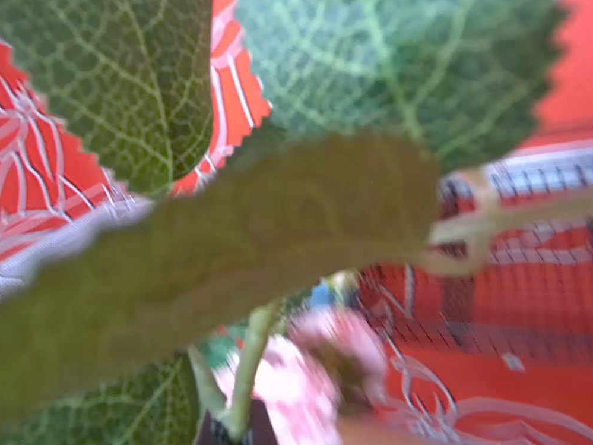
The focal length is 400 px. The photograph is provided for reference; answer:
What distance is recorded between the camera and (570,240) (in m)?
0.478

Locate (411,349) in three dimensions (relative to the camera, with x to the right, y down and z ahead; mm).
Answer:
(165, 174, 644)

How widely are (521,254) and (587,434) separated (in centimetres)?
24.2

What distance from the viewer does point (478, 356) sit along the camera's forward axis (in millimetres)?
597

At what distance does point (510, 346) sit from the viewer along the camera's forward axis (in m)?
0.571

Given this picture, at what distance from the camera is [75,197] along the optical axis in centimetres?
70.3

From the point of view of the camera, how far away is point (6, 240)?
599mm

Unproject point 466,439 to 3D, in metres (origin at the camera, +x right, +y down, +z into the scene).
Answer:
(0.241, 0.296, 0.656)

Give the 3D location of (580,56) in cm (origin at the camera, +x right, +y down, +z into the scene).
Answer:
(25.4, -14.3, 39.8)

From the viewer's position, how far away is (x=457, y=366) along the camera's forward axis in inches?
24.44

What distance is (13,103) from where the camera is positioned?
614 mm

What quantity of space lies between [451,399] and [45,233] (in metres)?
0.704

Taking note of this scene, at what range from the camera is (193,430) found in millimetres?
84

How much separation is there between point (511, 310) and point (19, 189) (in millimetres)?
753

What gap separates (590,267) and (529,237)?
0.061m

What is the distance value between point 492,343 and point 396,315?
0.396ft

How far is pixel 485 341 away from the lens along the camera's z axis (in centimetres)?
58.4
